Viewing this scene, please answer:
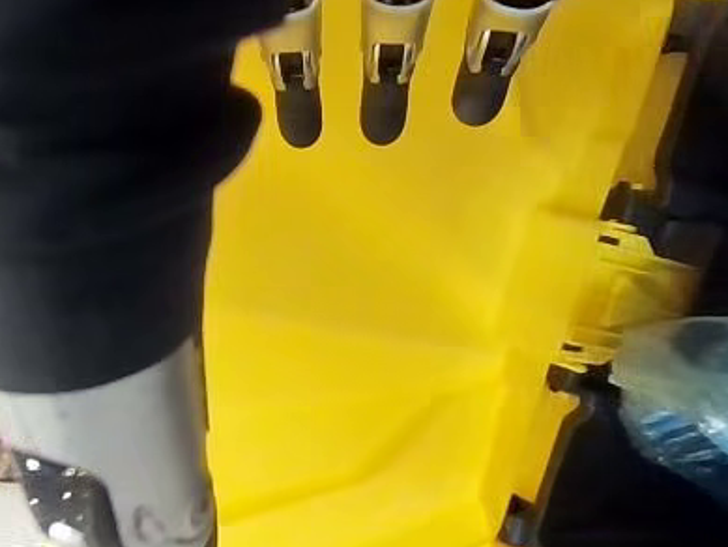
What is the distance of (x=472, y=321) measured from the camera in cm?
37.3

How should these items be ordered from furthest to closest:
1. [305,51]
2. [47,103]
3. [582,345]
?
[582,345], [305,51], [47,103]

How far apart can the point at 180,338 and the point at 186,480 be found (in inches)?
0.76

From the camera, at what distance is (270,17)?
0.206ft

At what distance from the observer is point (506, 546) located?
40.0 centimetres

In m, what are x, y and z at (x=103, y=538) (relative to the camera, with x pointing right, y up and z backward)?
(-0.031, -0.031, -0.064)

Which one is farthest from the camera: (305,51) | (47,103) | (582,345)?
(582,345)

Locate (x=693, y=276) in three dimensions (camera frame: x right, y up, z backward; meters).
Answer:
(0.220, -0.002, -0.414)

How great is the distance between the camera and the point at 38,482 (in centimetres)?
6.3

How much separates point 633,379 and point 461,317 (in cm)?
11.0

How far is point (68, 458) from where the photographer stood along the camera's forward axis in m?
0.060

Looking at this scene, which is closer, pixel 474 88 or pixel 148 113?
pixel 148 113

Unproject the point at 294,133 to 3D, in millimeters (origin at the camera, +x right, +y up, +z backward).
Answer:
(-22, 44, -178)

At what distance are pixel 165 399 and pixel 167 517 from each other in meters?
0.017

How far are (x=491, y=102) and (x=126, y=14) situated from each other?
136mm

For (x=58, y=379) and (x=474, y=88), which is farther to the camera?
(x=474, y=88)

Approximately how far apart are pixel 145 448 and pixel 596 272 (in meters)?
0.383

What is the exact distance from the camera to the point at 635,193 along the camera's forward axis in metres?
0.386

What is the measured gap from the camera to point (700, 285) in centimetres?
41.6

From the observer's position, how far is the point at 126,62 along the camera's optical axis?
49 mm

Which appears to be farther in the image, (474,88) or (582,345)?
(582,345)

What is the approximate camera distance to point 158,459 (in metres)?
0.064

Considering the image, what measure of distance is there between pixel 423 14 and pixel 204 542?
123 millimetres
